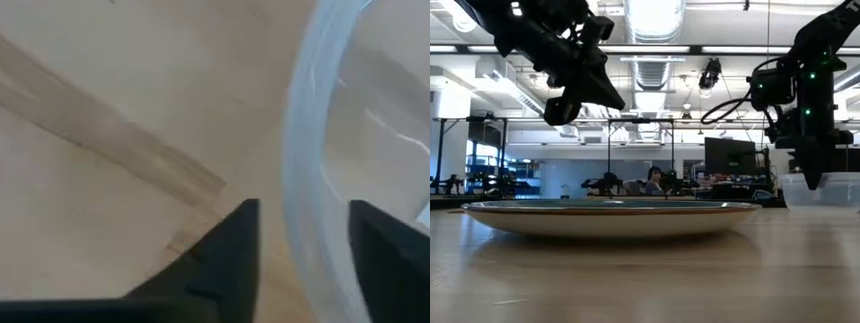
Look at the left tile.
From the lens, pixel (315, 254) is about 6.1 inches away.
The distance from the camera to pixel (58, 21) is 5.2 inches.
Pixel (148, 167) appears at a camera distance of 5.7 inches.
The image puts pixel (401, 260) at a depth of 2.8 inches.
